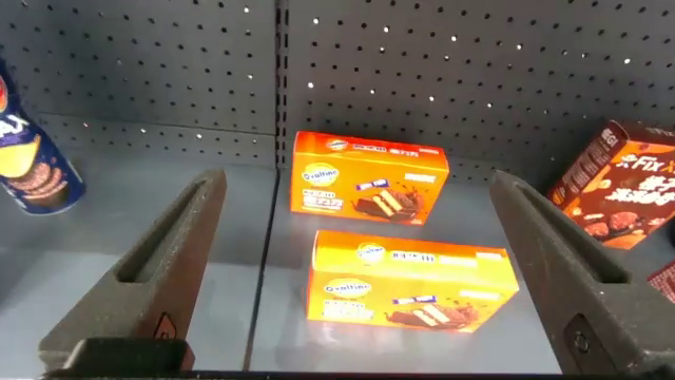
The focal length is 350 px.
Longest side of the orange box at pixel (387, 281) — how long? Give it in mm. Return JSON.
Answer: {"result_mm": 176}
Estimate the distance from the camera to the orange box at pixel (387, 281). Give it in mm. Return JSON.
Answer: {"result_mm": 296}
